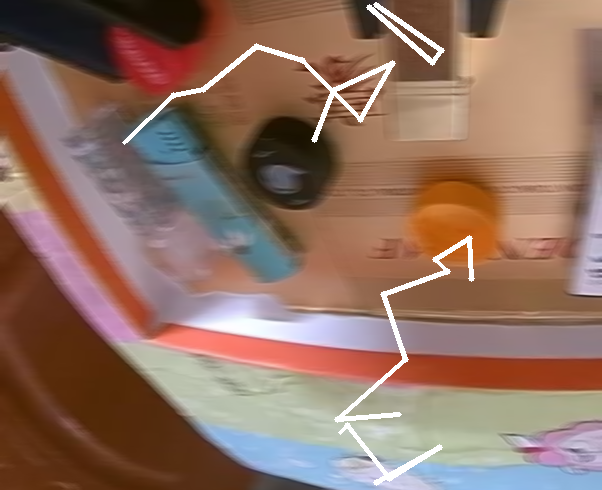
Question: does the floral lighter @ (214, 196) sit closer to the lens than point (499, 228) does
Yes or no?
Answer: No

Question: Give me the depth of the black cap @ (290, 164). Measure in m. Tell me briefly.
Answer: Estimated at 0.161 m.

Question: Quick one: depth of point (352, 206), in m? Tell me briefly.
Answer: Looks like 0.184 m.

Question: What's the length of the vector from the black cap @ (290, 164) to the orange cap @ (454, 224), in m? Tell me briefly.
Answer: They're about 0.054 m apart.

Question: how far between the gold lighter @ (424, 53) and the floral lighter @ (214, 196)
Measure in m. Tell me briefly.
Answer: The distance is about 0.103 m.

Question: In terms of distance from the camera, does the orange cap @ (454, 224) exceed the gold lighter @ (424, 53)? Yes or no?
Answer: Yes

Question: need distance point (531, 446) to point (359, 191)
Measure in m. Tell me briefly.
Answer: It's about 0.228 m.

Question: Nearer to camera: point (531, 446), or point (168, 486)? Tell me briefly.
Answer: Point (531, 446), I think.

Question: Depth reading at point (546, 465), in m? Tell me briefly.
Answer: Maybe 0.319 m.

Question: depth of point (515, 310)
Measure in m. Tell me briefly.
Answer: Point (515, 310) sits about 0.196 m away.

